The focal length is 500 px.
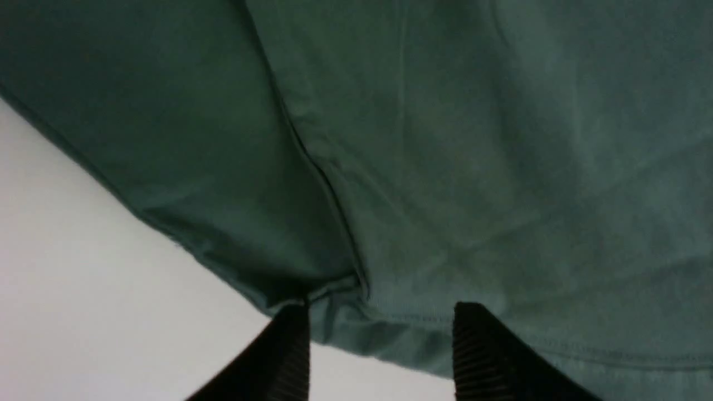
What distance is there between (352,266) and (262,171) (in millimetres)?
49

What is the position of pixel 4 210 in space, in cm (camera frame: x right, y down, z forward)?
(-12.7, 0.0, 17.8)

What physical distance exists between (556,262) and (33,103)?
0.658ft

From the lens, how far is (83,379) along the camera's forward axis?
7.05 inches

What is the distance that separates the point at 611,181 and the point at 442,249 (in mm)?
72

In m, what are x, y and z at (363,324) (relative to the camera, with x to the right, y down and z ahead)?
(-0.001, 0.044, 0.191)

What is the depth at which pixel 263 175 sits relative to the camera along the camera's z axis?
187 mm

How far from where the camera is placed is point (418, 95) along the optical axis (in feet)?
0.633

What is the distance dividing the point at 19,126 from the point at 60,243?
0.145 ft

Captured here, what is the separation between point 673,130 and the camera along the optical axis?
199 mm

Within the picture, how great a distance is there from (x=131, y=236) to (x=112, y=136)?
3.7 centimetres

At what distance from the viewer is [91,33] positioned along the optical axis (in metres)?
0.183

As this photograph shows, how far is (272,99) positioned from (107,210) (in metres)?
0.071

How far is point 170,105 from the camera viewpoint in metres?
0.185

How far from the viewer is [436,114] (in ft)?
0.634

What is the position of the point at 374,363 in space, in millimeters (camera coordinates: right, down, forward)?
(3, 59, 193)

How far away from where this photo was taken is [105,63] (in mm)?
184

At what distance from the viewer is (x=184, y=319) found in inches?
7.15
